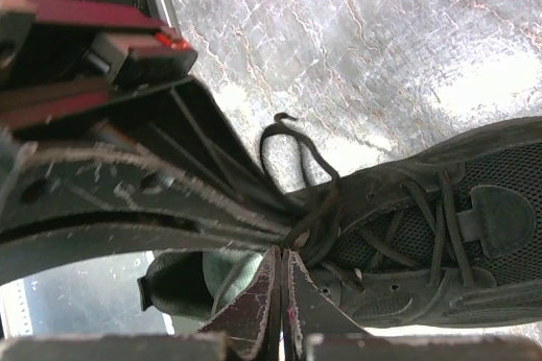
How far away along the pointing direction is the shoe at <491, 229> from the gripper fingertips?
1.7 cm.
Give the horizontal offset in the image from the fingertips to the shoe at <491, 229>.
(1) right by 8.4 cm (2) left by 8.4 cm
1
